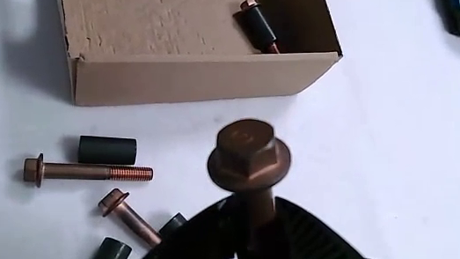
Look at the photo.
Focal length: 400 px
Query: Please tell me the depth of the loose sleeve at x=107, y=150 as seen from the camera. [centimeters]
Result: 25.4
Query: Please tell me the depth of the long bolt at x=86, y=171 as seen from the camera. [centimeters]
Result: 24.8
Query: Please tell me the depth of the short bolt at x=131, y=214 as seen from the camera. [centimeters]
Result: 25.2
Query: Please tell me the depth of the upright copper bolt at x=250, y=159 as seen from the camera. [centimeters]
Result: 10.6
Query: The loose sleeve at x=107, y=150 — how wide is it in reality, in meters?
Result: 0.017
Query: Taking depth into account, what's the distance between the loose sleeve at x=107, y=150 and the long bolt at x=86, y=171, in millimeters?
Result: 18
